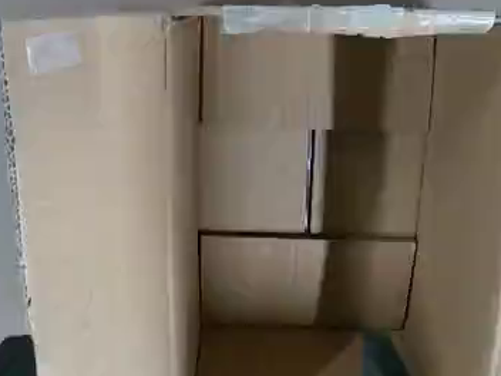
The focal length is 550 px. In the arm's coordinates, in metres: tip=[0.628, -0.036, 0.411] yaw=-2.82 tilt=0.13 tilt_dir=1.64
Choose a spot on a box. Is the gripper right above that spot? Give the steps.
Box: at (303, 227)
Going straight down, the gripper lands at: (238, 107)
Gap right in the image: about 0.063 m
Gap up in the image: about -0.118 m
Image right, in the arm's axes = (cos(yaw), sin(yaw)) = (cos(-2.82), sin(-2.82)) = (-0.949, -0.316)
Image up, in the arm's axes = (-sin(yaw), cos(yaw)) = (0.316, -0.949)
Move = gap right * image right + gap up * image up = 0.063 * (-0.949, -0.316) + (-0.118) * (0.316, -0.949) = (-0.097, 0.092) m
Target = tip + move = (0.628, -0.036) + (-0.097, 0.092) = (0.531, 0.056) m
Distance to move = sqrt((-0.097)^2 + 0.092^2) = 0.134 m
Lined up (within 0.02 m)? 0.134 >= 0.02, so no
